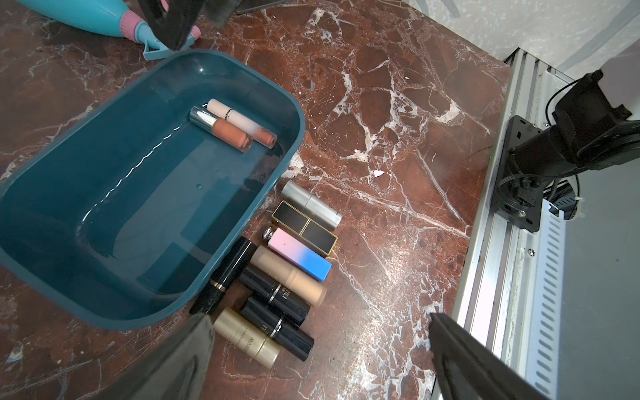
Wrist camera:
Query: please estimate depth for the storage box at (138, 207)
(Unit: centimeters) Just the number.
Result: 23.8
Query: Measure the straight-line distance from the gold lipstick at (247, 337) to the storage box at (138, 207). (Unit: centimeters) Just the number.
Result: 17.1
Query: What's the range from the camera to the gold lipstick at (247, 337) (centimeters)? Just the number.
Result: 20.3
